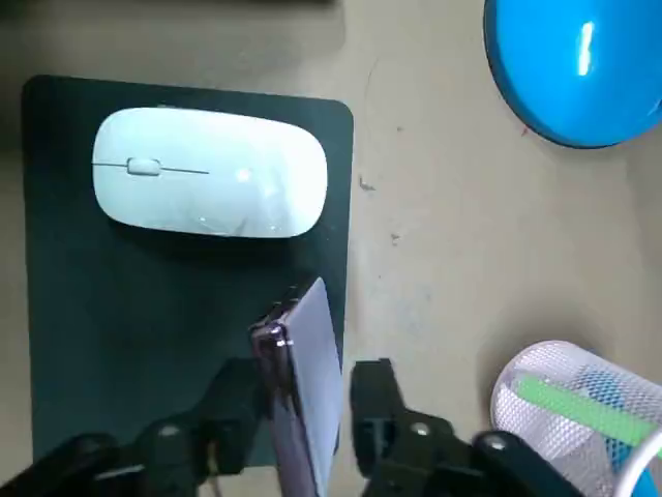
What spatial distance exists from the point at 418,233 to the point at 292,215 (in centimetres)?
7.8

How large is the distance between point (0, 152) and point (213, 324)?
0.132 m

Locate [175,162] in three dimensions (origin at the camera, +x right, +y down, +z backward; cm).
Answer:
(-7.3, -4.2, -18.4)

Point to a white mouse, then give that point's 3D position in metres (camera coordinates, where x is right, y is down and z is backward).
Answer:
(210,173), at (-0.058, -0.037, -0.186)

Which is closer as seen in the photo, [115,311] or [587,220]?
[115,311]

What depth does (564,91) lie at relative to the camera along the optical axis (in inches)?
8.99

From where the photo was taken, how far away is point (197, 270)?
21.3cm

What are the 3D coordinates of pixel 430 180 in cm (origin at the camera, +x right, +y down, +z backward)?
(5.6, -4.2, -23.1)

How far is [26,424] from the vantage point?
20.7 centimetres

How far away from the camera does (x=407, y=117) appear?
0.737 feet

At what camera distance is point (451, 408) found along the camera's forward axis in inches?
9.83

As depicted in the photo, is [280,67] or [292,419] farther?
[280,67]

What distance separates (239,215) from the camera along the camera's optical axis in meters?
0.192

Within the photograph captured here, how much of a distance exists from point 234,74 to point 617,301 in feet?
0.903

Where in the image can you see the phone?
(305, 383)

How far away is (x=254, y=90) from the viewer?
20.9cm

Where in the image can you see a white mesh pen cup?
(564, 404)

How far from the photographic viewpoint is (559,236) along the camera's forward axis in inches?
9.82

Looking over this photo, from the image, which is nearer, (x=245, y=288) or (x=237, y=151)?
(x=237, y=151)

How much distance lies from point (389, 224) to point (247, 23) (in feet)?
0.426

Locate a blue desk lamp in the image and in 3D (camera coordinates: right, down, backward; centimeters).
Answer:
(574, 62), at (13.8, -10.9, -22.8)
